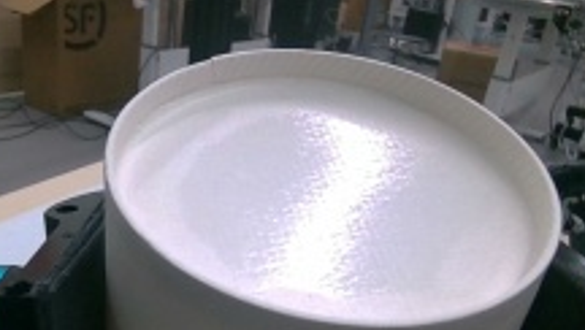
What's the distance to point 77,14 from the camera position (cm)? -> 249.2 cm
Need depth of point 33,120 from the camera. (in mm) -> 2538 mm
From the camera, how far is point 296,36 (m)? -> 4.431 m
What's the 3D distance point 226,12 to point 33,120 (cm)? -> 146.2 cm
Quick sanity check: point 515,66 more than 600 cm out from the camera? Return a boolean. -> False
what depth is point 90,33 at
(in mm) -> 2575 mm
